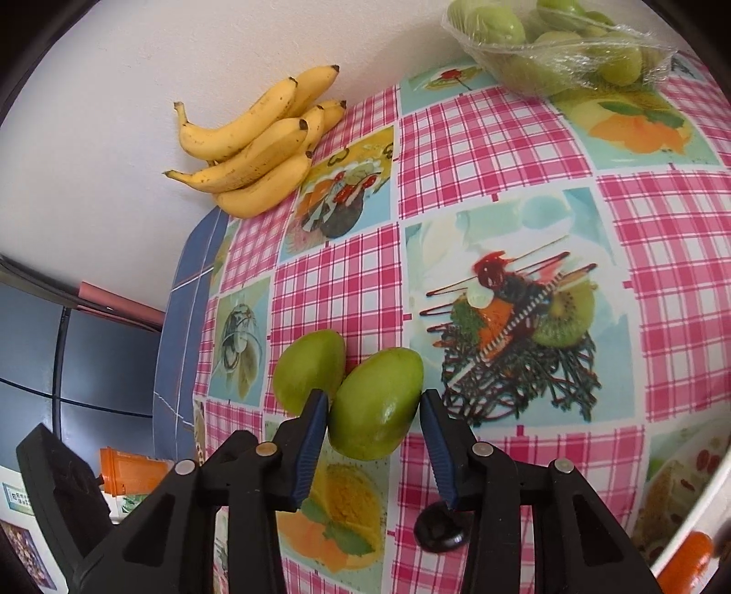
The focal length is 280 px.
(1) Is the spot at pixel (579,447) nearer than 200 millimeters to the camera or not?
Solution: yes
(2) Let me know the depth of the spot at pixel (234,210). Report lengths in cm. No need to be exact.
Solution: 29 centimeters.
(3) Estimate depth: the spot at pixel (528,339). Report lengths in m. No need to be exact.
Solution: Close to 0.11 meters.
